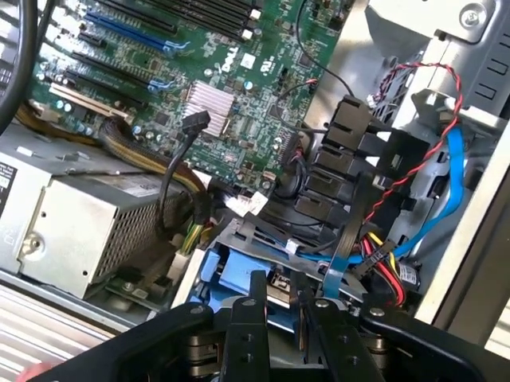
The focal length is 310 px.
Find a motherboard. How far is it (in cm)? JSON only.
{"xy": [149, 63], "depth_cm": 32.5}
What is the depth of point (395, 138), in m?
0.236
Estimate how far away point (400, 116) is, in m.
0.238
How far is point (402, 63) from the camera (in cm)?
27.5
